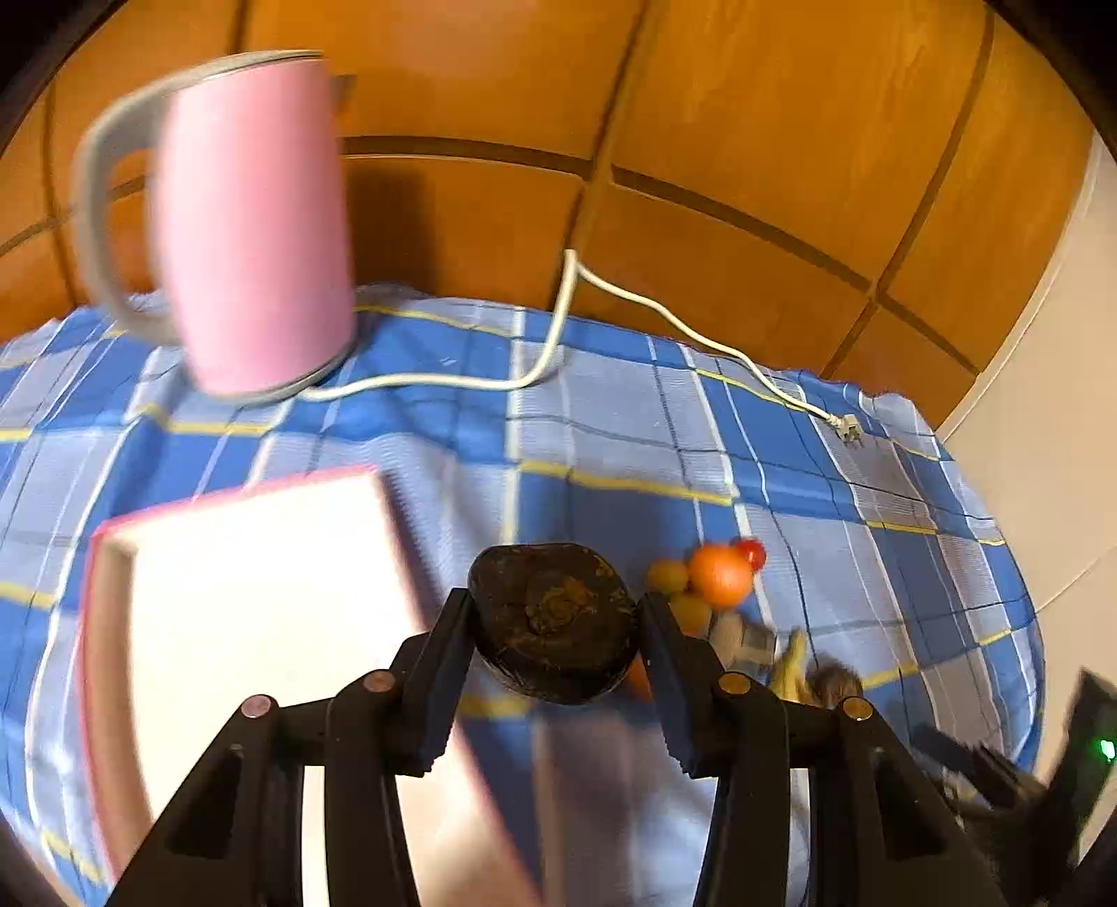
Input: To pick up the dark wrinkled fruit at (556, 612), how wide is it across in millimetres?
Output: Probably around 43mm.
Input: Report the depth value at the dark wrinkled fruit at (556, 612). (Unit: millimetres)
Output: It's roughly 108mm from the lens.
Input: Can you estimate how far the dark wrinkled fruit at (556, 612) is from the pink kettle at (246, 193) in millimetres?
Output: I get 261mm.
